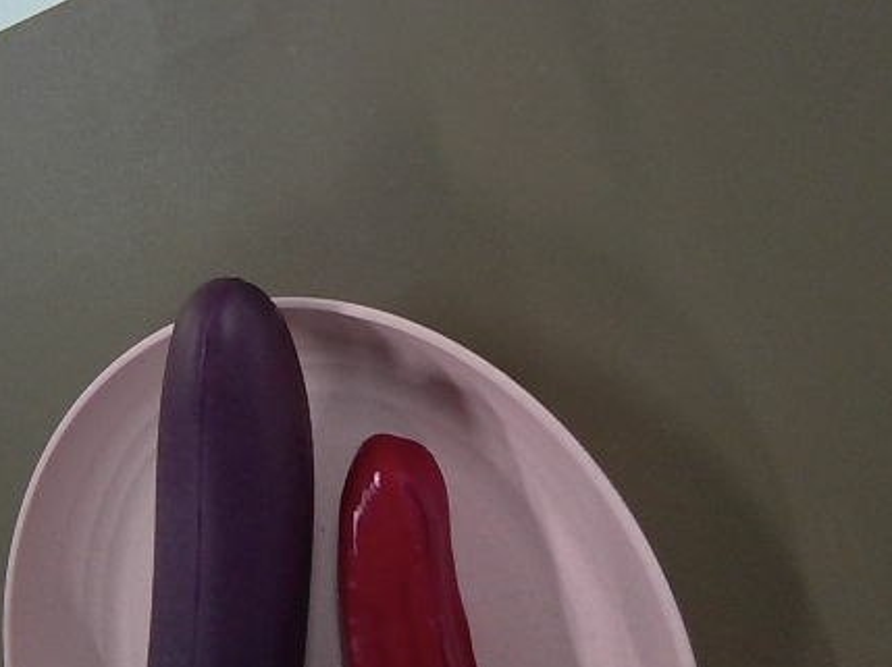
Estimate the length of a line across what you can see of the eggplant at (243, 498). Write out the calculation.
Real size ≈ 3.9 cm
Opposite edges: (157, 494), (312, 502)
Size in the image = √((312 − 157)² + (502 − 494)²) = 155 px
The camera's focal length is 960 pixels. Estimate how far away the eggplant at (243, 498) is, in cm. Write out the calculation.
Depth = focal length × real size ÷ size in the image = 960 × 3.9 ÷ 155 = 24.2 cm
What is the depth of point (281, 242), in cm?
28.8
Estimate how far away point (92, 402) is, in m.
0.281
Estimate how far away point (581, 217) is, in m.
0.249
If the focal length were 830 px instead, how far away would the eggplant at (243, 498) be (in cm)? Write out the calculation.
Depth = focal length × real size ÷ size in the image = 830 × 3.9 ÷ 155 = 20.9 cm
